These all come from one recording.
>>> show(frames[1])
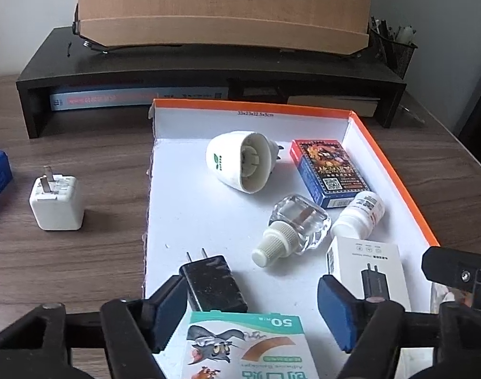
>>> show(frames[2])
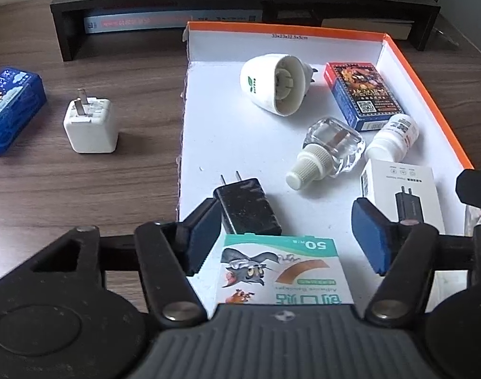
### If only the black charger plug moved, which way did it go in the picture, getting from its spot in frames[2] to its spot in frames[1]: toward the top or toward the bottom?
toward the bottom

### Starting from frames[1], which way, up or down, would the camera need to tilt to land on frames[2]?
down

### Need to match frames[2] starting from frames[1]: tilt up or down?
down

